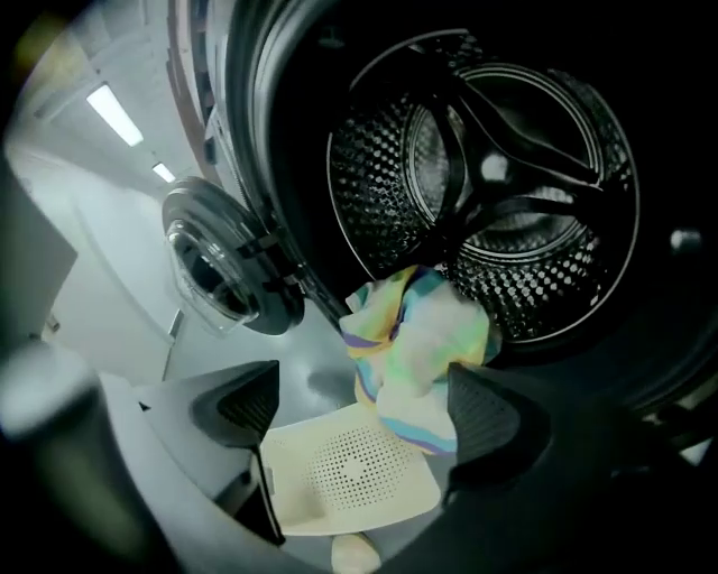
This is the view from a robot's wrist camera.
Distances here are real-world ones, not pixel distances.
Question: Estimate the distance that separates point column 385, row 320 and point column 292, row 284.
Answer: Approximately 18.6 cm

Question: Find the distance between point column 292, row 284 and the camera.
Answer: Approximately 30.0 cm

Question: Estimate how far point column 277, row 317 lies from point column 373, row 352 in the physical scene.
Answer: Approximately 24.9 cm

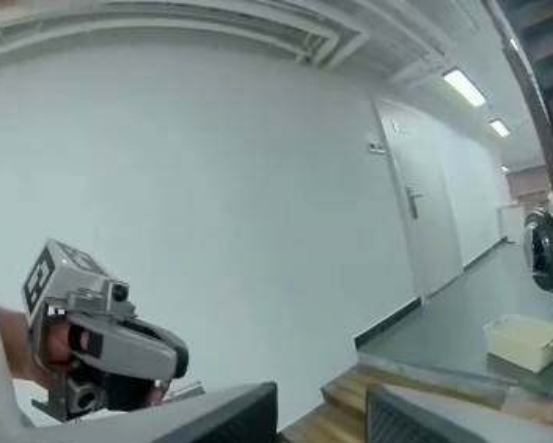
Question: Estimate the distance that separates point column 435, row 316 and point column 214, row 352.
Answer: Approximately 166.7 cm

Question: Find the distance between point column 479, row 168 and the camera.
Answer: Approximately 340.2 cm

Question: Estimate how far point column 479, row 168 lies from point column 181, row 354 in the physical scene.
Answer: Approximately 508.5 cm

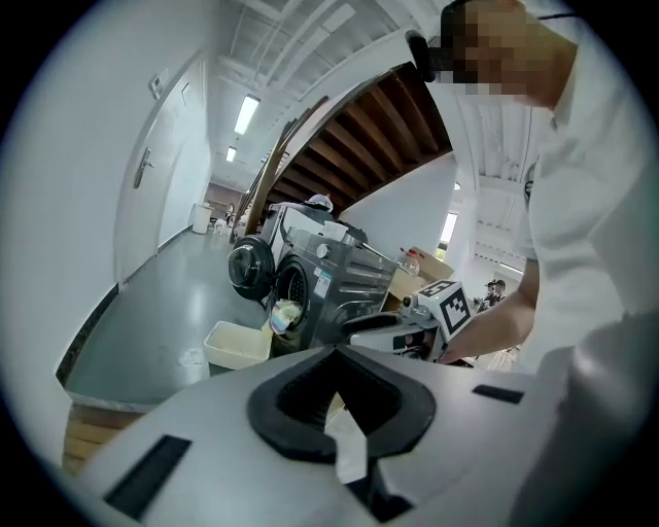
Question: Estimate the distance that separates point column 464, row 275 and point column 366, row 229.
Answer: Approximately 371.1 cm

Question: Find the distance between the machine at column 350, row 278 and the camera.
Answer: Approximately 70.4 cm

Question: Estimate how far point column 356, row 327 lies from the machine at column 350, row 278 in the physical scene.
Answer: Approximately 45.4 cm

